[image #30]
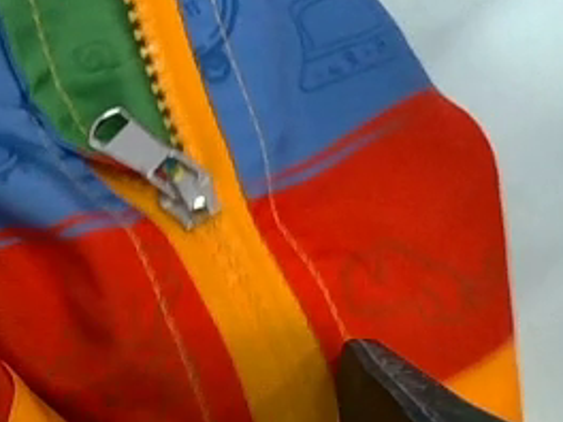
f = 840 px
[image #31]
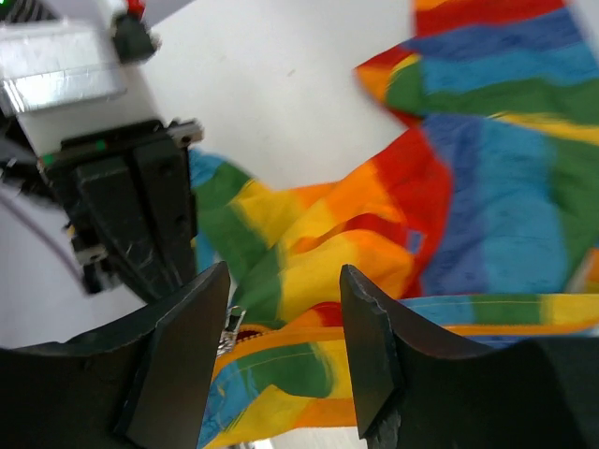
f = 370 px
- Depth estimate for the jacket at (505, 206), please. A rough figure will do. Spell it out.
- Thirty-two centimetres.
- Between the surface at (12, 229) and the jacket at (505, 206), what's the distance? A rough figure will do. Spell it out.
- Sixty-six centimetres.
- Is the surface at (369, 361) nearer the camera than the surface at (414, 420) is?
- Nope.
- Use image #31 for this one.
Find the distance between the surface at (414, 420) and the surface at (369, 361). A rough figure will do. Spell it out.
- Three centimetres.
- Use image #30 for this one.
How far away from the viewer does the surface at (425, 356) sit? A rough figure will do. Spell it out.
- Sixteen centimetres.
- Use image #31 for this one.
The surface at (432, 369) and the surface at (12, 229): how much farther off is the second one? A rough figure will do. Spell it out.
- Fifty centimetres.
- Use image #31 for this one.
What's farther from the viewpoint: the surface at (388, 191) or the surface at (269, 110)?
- The surface at (269, 110).
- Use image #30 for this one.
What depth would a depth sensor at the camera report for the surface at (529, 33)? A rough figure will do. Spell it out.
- Twenty-two centimetres.
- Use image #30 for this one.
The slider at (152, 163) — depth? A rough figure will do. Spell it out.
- Fourteen centimetres.
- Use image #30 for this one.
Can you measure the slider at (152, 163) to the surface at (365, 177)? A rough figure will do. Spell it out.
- Four centimetres.
